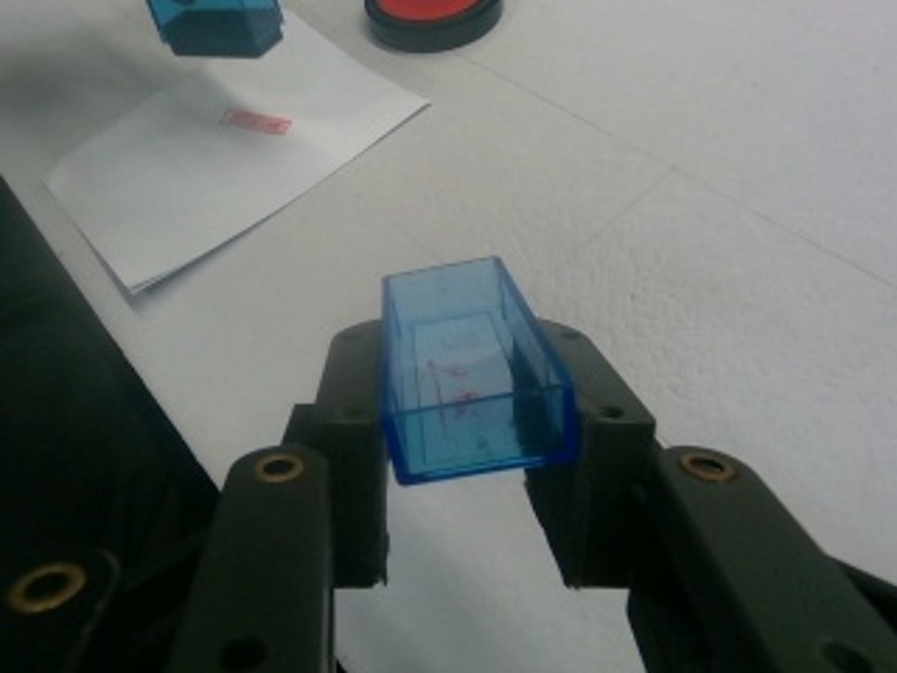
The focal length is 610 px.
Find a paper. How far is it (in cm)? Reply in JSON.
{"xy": [236, 138], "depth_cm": 27.7}
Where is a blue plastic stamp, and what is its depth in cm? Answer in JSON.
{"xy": [477, 413], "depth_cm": 7.8}
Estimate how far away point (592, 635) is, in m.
0.16
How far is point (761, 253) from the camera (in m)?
0.21
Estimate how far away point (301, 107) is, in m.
0.28
